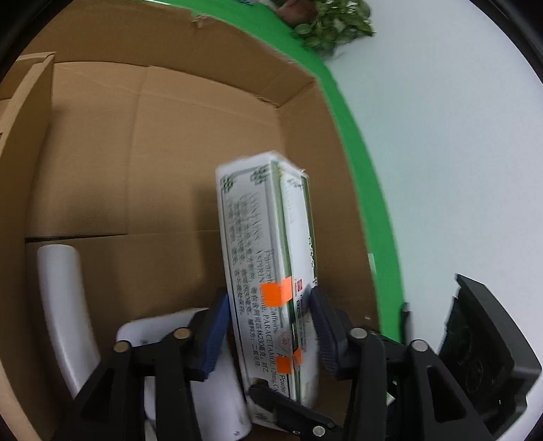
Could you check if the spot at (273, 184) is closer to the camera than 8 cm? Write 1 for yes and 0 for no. 0
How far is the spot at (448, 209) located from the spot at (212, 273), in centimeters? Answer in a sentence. The straight-line distance between the spot at (448, 209) and the spot at (212, 273) is 58.0 cm.
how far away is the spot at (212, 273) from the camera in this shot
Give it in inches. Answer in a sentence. Relative to the camera, the spot at (212, 273) sits at a depth of 6.4 in.
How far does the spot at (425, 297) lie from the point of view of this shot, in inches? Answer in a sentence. The estimated depth of the spot at (425, 297) from the camera is 18.2 in.
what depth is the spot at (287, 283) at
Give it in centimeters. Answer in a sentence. Measured from the camera, the spot at (287, 283) is 10.8 cm away.
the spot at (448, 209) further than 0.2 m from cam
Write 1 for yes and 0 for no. 1
